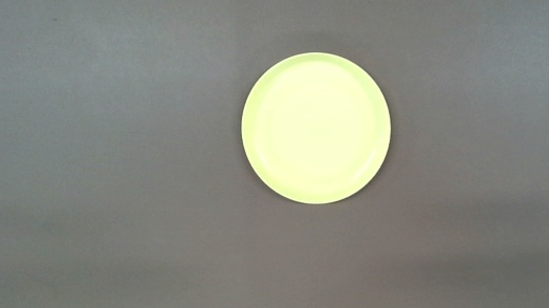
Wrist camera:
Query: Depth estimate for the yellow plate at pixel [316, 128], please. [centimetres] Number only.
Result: 51.7
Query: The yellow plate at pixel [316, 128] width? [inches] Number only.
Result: 7.4
